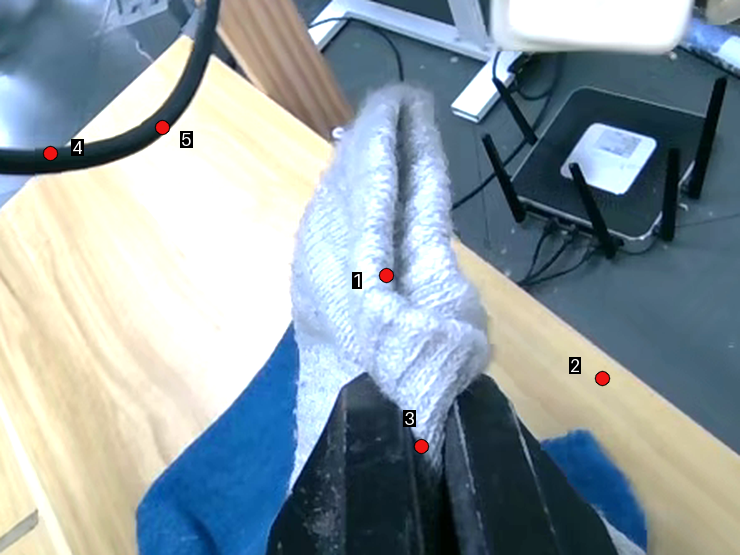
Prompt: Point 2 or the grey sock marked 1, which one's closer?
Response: The grey sock marked 1, I think.

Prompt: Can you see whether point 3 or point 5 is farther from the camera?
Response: The farther one is point 5.

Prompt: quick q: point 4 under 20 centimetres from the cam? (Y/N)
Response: Y

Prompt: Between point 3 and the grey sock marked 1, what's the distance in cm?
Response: roughly 2.6 centimetres

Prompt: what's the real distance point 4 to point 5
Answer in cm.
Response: It's about 3.4 centimetres.

